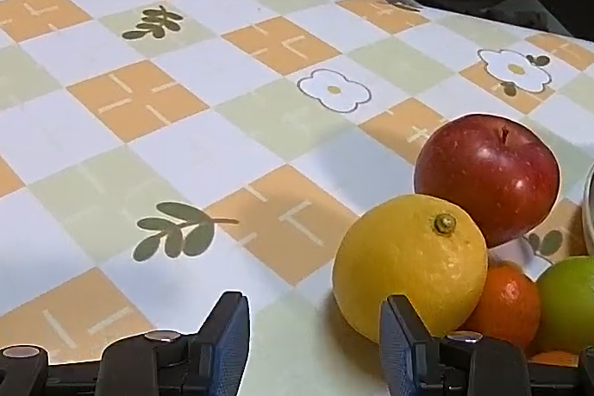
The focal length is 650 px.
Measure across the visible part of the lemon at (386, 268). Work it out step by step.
Real size ≈ 5.5 cm
Endpoints: (333, 273), (486, 259)
Size in pixels = √((486 − 333)² + (273 − 259)²) = 154 px
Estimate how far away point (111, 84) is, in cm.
33.4
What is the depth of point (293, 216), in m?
0.290
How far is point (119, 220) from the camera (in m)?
0.265
